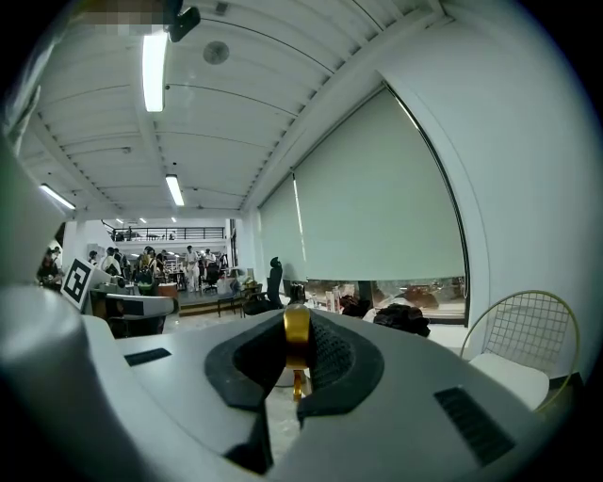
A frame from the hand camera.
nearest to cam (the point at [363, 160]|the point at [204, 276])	The point at [363, 160].
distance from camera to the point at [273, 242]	293 centimeters.
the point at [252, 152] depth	213 centimeters.
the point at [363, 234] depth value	127 centimeters.
